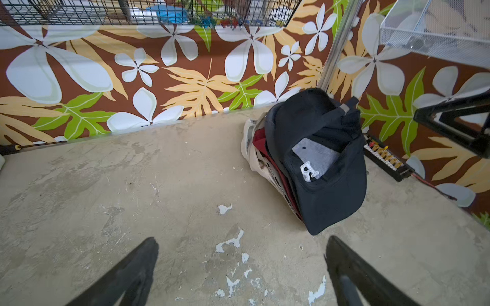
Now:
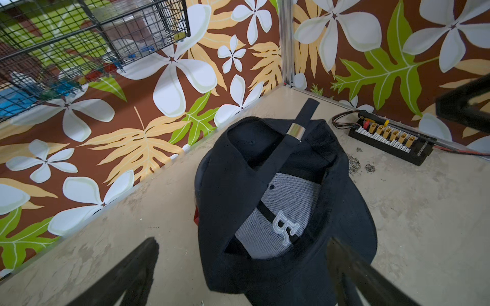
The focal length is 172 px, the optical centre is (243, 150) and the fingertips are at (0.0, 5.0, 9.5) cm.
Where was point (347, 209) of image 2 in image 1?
[354, 171]
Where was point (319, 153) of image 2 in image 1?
[347, 132]
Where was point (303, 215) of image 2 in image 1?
[322, 168]
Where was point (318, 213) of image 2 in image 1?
[334, 168]
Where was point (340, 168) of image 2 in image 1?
[359, 143]
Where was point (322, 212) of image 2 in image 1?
[337, 168]
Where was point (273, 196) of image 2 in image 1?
[304, 153]
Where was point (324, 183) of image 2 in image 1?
[344, 151]
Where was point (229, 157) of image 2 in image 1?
[303, 104]
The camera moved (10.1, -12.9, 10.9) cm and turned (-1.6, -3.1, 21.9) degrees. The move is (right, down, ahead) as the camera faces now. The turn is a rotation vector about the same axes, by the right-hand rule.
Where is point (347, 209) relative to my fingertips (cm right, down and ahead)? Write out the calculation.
Same point in image 1: (354, 171)
Lens distortion: small
Corrected for the turn = (354, 171) rotated by (1.6, 3.1, -21.9) degrees = (366, 121)
Parallax in y = 121 - 209 = -88 px
Pixels from centre = 121 - 150 = -29 px
Depth = (focal length * move down - pixels from centre * move ahead) / parallax = (172 * (-12.9) - (-29) * 10.9) / (-88) = (-2218.8 - (-316.1)) / (-88) = -1902.7 / (-88) = 21.6 cm
Right of the camera ~ 13.2 cm
Down from the camera ~ 7.0 cm
From the fingertips = (right, down, depth) - fingertips = (13.2, 7.0, 21.6) - (0.0, 5.0, 9.5) = (13.2, 2.0, 12.1) cm
Between the fingers? no
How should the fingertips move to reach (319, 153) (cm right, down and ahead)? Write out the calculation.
Same point in image 1: (347, 132)
Lens distortion: small
Corrected for the turn = (347, 132) rotated by (1.6, 3.1, -21.9) degrees = (345, 86)
Parallax in y = 86 - 153 = -67 px
Pixels from centre = 86 - 150 = -64 px
Depth = (focal length * move down - pixels from centre * move ahead) / parallax = (172 * (-12.9) - (-64) * 10.9) / (-67) = (-2218.8 - (-697.6)) / (-67) = -1521.2 / (-67) = 22.7 cm
Right of the camera = (x - centre x) * depth / focal length = (319 - 243) * 22.7 / 172 = 10.0 cm
Down from the camera = (y - centre y) * depth / focal length = (153 - 150) * 22.7 / 172 = 0.4 cm
From the fingertips = (right, down, depth) - fingertips = (10.0, 0.4, 22.7) - (0.0, 5.0, 9.5) = (10.0, -4.6, 13.2) cm
Between the fingers? no
